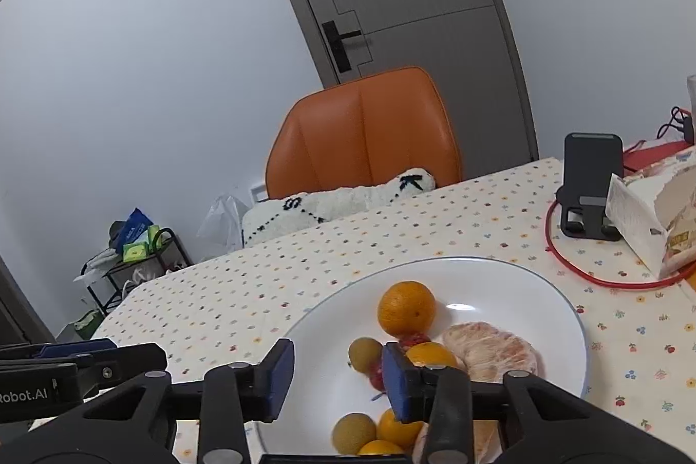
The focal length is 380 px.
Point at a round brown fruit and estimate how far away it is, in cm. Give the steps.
Pixel: (363, 352)
Endpoints: (354, 368), (373, 339)
Apparent size = sqrt((373 - 354)**2 + (368 - 339)**2) = 35 px
Real size ~ 2.5 cm
Depth = focal length * real size / apparent size = 380 * 2.5 / 35 = 27.1 cm
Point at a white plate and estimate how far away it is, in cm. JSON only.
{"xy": [503, 294], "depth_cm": 25.2}
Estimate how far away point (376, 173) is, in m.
0.834
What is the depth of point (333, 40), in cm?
145.7
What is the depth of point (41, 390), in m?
0.110
